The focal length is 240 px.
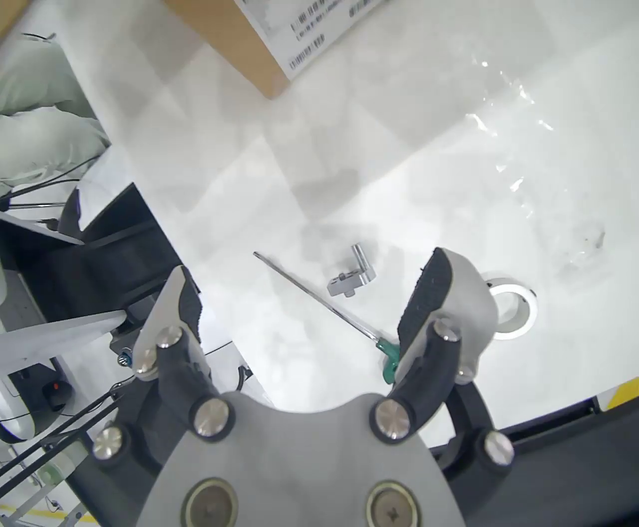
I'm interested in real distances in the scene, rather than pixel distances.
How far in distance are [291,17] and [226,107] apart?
0.369ft

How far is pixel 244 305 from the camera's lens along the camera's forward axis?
0.872 ft

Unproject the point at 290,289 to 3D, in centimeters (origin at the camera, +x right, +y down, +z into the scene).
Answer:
(-2.4, 3.7, 24.7)

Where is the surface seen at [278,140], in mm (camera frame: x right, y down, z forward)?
(-33, -104, 219)

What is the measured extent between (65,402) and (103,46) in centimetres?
236.9

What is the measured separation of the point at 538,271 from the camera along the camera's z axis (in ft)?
0.603

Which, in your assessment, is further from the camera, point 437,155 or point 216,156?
point 216,156

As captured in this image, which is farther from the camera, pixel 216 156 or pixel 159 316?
pixel 216 156

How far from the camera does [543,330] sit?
0.191 metres

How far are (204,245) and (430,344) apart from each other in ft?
0.817

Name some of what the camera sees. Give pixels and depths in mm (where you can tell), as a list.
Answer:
- green handle [390, 360]: 223 mm
- small metal bracket [353, 279]: 209 mm
- white ring [513, 310]

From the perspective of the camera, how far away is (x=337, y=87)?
0.646 feet

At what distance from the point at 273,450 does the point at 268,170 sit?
0.712 ft

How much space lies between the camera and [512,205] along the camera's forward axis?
0.181 meters

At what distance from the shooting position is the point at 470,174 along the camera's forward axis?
185 millimetres

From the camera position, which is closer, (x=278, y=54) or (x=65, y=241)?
(x=278, y=54)

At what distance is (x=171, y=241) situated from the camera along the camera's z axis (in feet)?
0.894

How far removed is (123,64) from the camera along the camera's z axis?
9.57 inches
